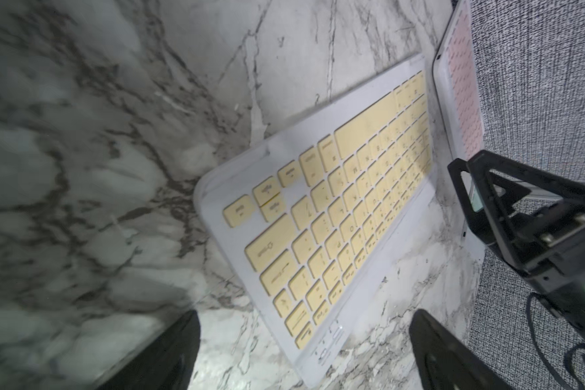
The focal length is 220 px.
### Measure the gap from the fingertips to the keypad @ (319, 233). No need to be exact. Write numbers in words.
two inches

